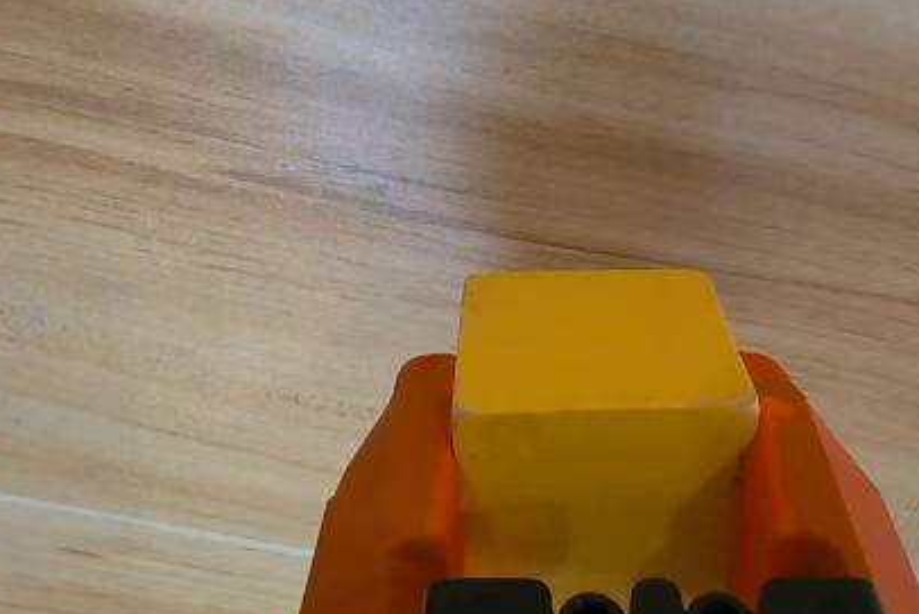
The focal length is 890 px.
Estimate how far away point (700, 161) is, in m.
0.179
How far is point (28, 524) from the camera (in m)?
0.221
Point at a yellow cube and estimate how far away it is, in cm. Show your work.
Location: (600, 381)
Endpoints: (454, 442), (753, 433)
Span in pixels = √((753 - 454)² + (442 - 433)²) = 299 px
Actual span ≈ 4.0 cm
Distance = focal length × actual span / span in pixels = 890 × 4.0 / 299 = 11.9 cm
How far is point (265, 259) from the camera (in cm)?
18.8
